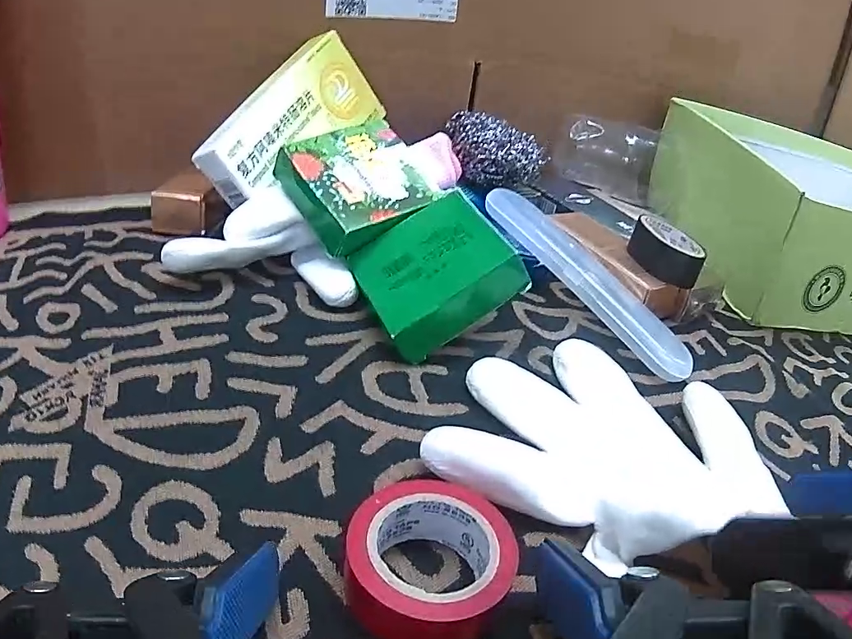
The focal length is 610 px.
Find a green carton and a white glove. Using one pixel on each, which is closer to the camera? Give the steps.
Green carton: at (435, 274), depth ~ 23.9 cm
White glove: at (604, 464), depth ~ 19.1 cm
Comparison: 19.1 < 23.9
Answer: white glove
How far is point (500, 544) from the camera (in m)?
0.156
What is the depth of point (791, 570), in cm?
12.5
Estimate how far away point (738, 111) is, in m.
0.399
